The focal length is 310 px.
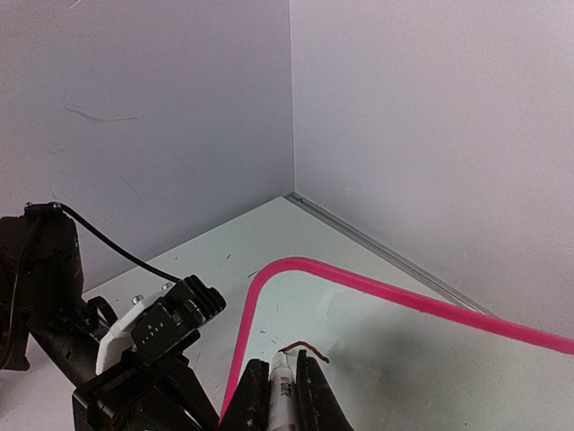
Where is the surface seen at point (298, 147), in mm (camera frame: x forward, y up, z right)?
(702, 158, 41)

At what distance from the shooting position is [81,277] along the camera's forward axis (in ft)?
0.612

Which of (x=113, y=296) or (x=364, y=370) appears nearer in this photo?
(x=364, y=370)

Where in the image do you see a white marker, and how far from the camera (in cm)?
[282, 393], 7.3 cm

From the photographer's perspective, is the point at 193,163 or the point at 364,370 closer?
the point at 364,370

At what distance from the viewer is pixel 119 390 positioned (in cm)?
14.5

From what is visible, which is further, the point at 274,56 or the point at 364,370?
the point at 274,56

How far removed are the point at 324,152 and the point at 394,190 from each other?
0.589ft

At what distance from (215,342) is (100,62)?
1.443 feet

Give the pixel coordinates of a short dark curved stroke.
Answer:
(306, 345)

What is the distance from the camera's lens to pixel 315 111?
0.606m

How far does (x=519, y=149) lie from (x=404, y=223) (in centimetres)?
25.5

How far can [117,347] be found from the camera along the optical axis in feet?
0.519

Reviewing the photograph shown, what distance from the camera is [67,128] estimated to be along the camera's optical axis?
0.375 m

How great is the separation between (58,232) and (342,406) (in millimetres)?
194

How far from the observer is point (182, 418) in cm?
15.3

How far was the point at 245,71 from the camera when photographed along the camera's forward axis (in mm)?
539

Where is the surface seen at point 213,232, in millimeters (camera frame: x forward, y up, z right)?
(612, -32, -135)

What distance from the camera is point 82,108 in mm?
379

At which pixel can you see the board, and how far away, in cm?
(386, 360), 11.7 cm
